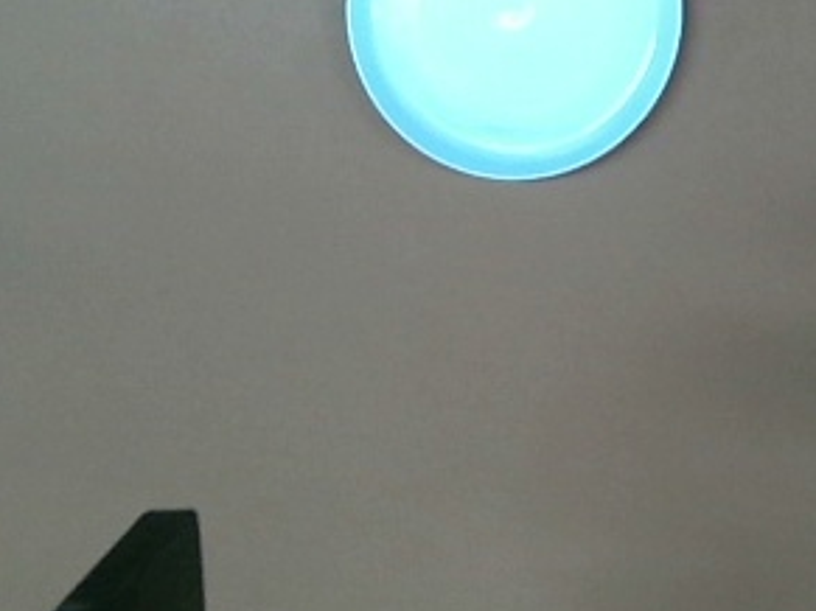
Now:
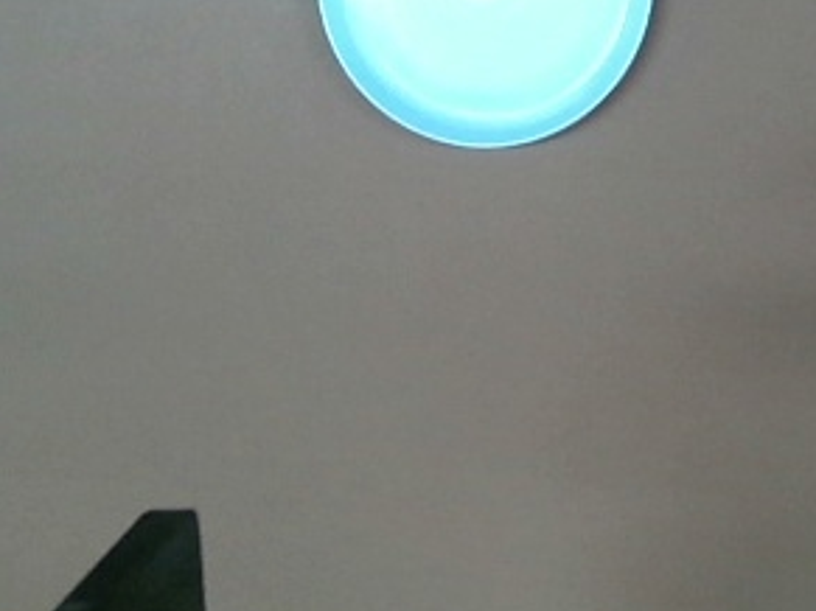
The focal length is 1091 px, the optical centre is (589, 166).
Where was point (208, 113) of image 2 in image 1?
[225, 120]
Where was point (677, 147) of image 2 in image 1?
[689, 194]
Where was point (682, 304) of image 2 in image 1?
[680, 350]
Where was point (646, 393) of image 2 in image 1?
[636, 437]
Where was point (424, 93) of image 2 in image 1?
[443, 120]
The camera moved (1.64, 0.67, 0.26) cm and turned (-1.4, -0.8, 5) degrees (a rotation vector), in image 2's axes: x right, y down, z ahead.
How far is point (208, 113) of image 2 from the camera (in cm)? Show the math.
Same point in image 1: (225, 120)
Lens distortion: small
Without the rotation = (225, 120) rotated by (1.4, 0.8, -5) degrees = (238, 125)
Disparity in x = 238 − 208 = 30 px
Pixels from centre = 238 − 589 = -351 px
Depth = (focal length × move right − pixels from centre × move ahead) ÷ disparity = (1091 × 1.64 − (-351) × 0.26) ÷ 30 = (1789.24 − (-91.26)) ÷ 30 = 1880.5 ÷ 30 = 62.7 cm
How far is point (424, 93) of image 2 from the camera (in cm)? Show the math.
Same point in image 1: (443, 120)
Lens distortion: small
Without the rotation = (443, 120) rotated by (1.4, 0.8, -5) degrees = (454, 106)
Disparity in x = 454 − 424 = 30 px
Pixels from centre = 454 − 589 = -135 px
Depth = (focal length × move right − pixels from centre × move ahead) ÷ disparity = (1091 × 1.64 − (-135) × 0.26) ÷ 30 = (1789.24 − (-35.1)) ÷ 30 = 1824.34 ÷ 30 = 60.8 cm
